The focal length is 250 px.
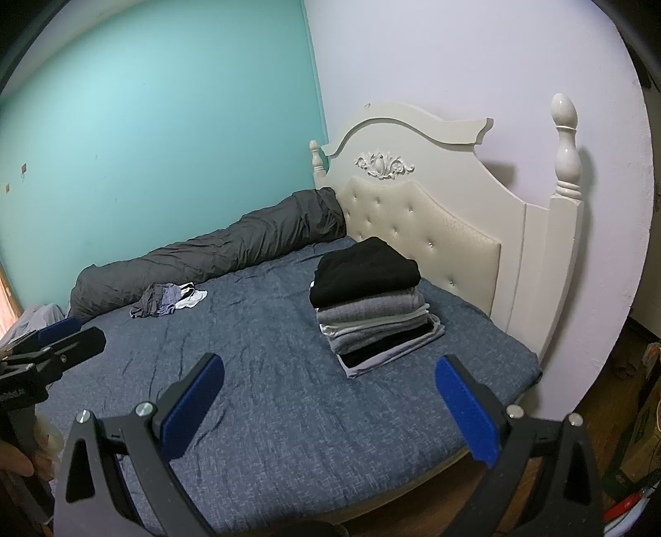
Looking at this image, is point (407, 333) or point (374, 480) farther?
point (407, 333)

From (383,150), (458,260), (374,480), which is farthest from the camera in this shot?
(383,150)

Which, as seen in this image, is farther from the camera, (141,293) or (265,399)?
(141,293)

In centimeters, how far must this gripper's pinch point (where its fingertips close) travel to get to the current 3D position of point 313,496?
37.3

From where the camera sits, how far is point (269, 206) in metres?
1.488

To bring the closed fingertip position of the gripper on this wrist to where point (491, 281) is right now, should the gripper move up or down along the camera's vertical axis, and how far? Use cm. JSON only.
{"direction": "up", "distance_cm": 4.8}

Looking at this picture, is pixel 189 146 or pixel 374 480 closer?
pixel 374 480

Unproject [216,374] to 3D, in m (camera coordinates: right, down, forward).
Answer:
(-0.053, 0.041, 0.106)

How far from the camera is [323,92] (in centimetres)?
123.8

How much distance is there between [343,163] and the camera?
112.6 centimetres

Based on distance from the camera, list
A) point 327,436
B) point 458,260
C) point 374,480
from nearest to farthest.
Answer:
point 374,480 → point 327,436 → point 458,260

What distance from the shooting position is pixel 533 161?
41.3cm

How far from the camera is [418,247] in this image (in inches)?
32.55

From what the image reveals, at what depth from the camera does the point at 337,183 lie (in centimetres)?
127.6

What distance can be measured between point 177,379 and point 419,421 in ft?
2.177

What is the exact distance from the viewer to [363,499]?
320 mm

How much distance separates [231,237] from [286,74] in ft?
3.594

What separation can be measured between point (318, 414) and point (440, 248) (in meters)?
0.579

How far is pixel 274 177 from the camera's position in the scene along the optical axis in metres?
1.427

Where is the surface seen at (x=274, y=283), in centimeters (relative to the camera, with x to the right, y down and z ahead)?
(-23.5, -0.8, 107.4)

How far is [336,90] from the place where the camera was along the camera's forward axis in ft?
3.624

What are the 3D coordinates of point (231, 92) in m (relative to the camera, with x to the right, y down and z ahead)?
(-0.586, -1.145, 1.107)

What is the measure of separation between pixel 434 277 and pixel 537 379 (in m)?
0.472

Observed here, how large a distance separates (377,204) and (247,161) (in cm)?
87.0

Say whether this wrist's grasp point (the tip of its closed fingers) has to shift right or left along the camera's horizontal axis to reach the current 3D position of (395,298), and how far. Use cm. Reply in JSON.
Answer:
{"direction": "right", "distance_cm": 13.3}

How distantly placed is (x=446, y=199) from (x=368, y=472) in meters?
0.689

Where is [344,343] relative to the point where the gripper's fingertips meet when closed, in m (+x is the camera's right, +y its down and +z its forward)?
(0.029, 0.088, 0.414)
